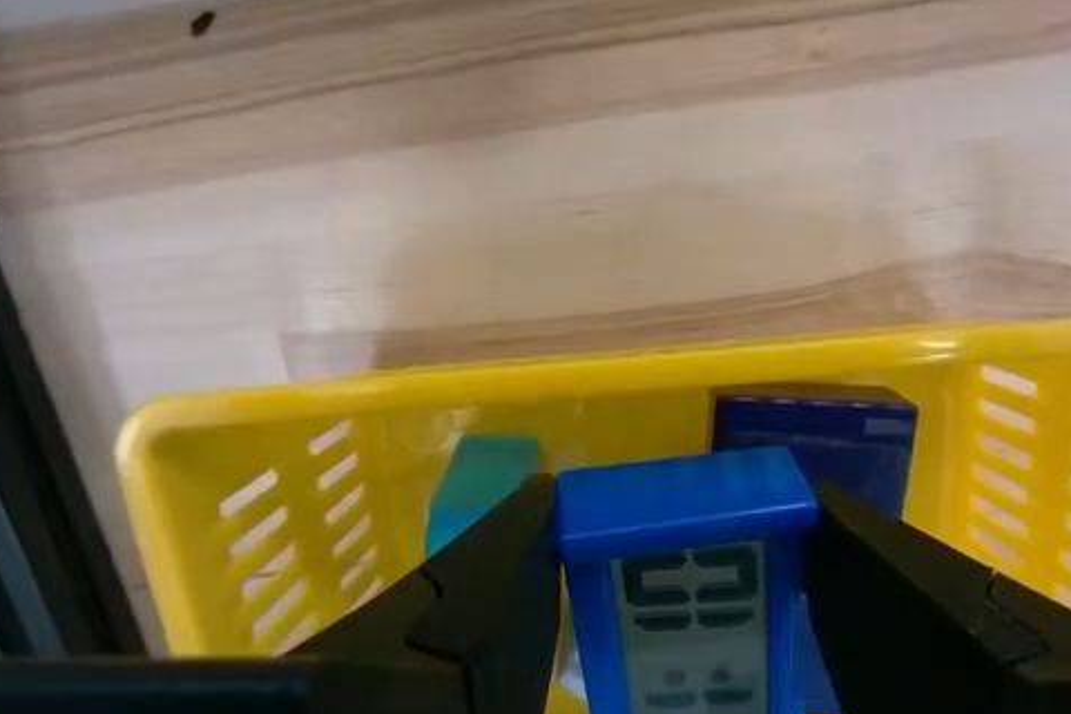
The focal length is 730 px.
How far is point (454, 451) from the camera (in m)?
0.14
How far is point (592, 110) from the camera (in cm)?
13.4
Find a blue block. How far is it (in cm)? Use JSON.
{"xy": [491, 460], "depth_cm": 13.9}
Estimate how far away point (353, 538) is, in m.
0.15
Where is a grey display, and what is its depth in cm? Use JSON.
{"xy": [690, 592], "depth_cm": 9.6}
